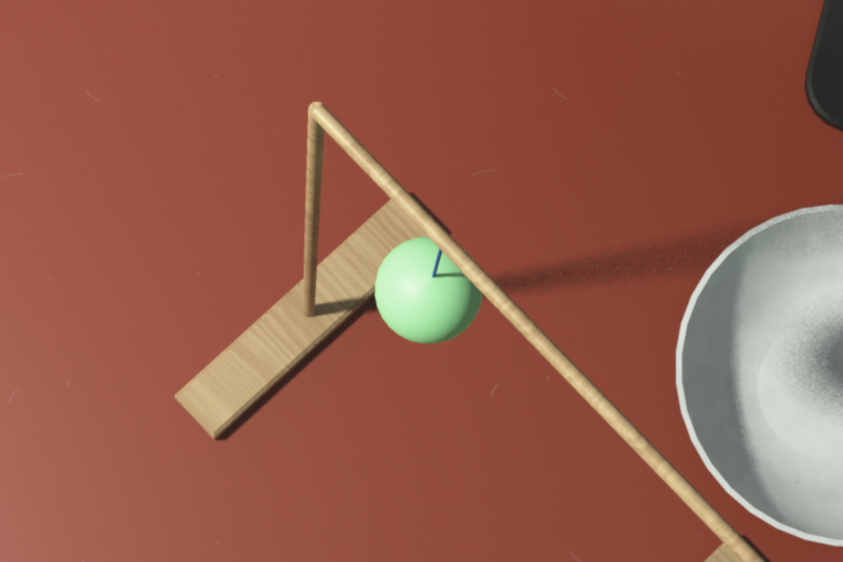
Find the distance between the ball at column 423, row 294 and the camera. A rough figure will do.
0.9 metres
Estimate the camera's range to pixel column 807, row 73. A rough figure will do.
1.3 metres
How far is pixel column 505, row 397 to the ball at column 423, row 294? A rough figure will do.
0.3 metres
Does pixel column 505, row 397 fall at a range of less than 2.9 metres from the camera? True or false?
true
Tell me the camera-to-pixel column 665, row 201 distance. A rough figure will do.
1.3 metres
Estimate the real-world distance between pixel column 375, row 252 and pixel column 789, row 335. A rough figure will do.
0.2 metres
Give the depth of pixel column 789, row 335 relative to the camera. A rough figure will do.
1.2 metres
